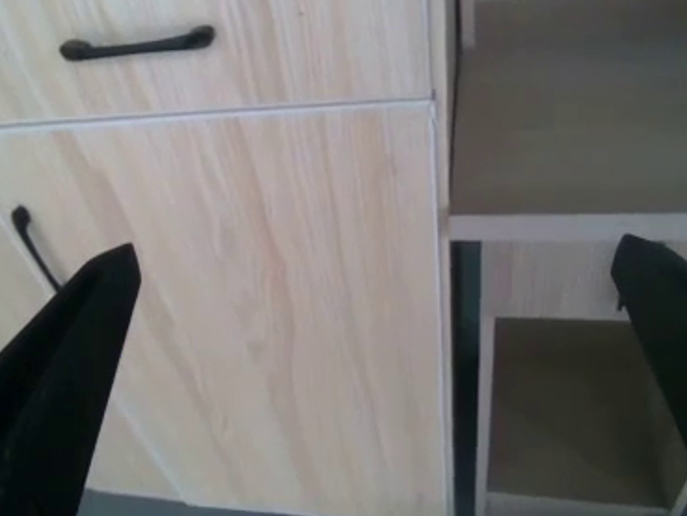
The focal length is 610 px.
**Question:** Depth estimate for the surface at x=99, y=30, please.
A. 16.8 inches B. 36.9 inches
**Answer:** A. 16.8 inches

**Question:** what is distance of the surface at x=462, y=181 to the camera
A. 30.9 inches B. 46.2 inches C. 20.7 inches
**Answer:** C. 20.7 inches

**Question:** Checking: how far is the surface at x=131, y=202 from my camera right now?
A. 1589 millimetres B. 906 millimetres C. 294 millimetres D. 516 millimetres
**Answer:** D. 516 millimetres

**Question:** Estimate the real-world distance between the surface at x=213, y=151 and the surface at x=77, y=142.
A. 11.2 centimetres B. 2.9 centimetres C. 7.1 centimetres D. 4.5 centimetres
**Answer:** A. 11.2 centimetres

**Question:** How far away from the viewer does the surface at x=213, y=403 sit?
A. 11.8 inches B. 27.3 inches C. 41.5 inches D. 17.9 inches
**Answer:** B. 27.3 inches

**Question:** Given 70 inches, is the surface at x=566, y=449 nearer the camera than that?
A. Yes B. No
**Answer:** A. Yes

